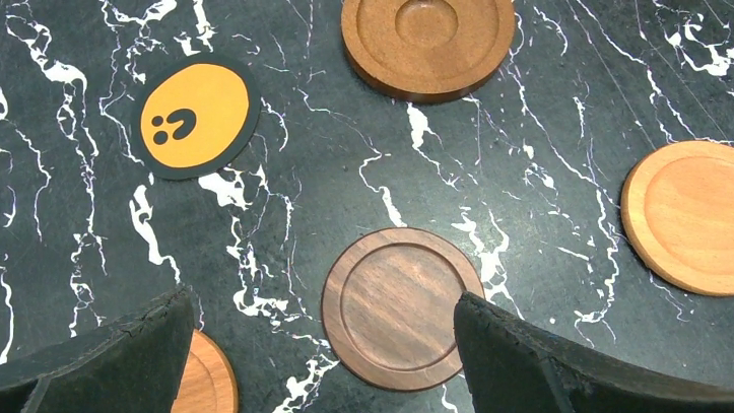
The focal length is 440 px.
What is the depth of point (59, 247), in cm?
26.5
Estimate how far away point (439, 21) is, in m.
0.282
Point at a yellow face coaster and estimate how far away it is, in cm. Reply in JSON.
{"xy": [198, 104], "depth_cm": 28.1}
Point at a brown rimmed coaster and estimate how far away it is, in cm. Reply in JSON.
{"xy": [427, 46], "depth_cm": 27.9}
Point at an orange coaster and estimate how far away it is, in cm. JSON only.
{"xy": [693, 200], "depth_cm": 24.5}
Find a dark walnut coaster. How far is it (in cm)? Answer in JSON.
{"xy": [401, 274], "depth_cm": 24.4}
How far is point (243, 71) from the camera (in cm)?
28.6
